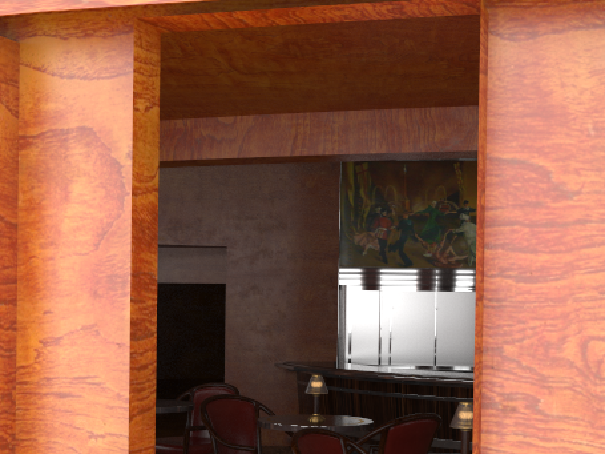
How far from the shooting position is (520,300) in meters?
2.77

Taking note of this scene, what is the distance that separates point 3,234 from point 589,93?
152 cm

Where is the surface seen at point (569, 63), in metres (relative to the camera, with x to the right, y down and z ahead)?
(0.62, -0.37, 2.78)

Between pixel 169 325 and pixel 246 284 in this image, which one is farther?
pixel 169 325

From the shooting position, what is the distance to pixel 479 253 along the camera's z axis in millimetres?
2700

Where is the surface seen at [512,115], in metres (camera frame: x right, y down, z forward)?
(0.49, -0.26, 2.80)

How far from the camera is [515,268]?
2.78 m

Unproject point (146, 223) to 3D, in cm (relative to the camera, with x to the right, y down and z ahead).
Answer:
(-39, -1, 297)

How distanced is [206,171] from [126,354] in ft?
38.0

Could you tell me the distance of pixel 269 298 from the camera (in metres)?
14.5

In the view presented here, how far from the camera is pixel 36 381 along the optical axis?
10.2 ft

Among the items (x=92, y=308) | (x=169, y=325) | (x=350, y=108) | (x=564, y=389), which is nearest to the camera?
(x=564, y=389)

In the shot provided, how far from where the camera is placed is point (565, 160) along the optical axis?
277cm

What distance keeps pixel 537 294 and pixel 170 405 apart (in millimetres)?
4760

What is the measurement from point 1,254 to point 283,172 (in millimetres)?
11522

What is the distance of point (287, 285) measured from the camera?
47.5ft

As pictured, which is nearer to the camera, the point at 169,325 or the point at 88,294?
the point at 88,294

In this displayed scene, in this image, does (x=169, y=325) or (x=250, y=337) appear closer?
(x=250, y=337)

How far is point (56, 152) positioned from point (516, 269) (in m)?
1.25

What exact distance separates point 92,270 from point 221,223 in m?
11.5

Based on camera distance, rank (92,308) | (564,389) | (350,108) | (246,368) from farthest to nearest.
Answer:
(246,368), (350,108), (92,308), (564,389)

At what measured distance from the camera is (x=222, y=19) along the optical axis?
2914 mm

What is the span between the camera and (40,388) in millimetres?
3112
